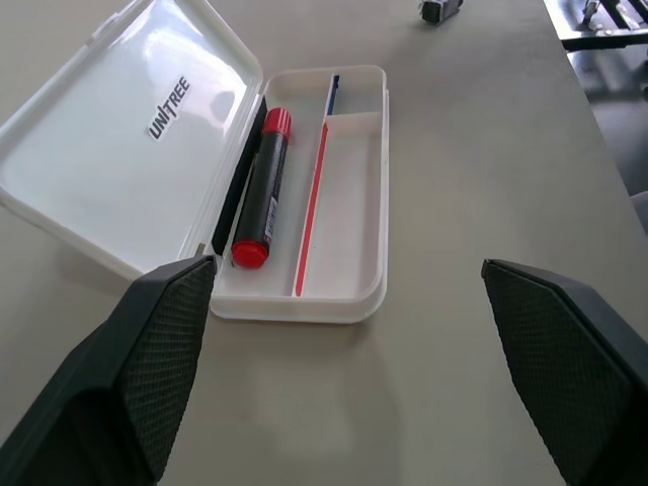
the red marker seen at x=257, y=192 to the spot at x=12, y=203 straight line ... 11.3 centimeters
the red marker seen at x=257, y=192 depth ... 22.5 centimeters
estimated 3D distance, the spot at x=42, y=153 to the spot at x=305, y=71 ... 18.9 centimeters
depth at the spot at x=305, y=71 ... 29.0 centimeters
camera-nearest of the spot at x=345, y=248 and the spot at x=12, y=203 ... the spot at x=12, y=203
